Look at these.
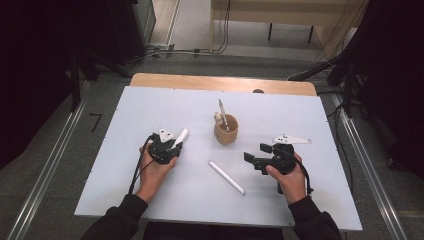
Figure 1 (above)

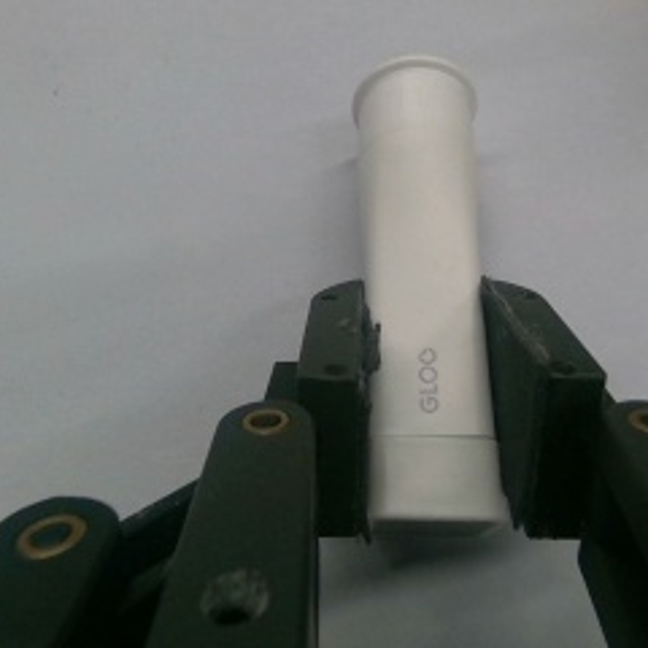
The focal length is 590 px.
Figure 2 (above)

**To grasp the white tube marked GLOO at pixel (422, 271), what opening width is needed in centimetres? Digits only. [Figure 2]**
1.7

